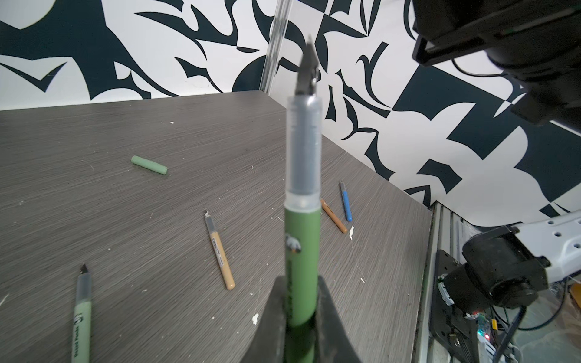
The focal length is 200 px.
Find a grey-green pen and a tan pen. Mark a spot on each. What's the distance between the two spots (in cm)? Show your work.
Grey-green pen: at (81, 322), depth ≈ 19.5 cm
Tan pen: at (215, 237), depth ≈ 29.7 cm
Gap across the image ≈ 9.7 cm
Depth gap = 29.7 - 19.5 = 10.2 cm
Total distance = sqrt(gap across the image^2 + depth gap^2) = sqrt(9.7^2 + 10.2^2) = 14.1 cm
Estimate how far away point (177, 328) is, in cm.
22.1
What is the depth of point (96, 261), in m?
0.238
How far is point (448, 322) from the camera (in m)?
0.327
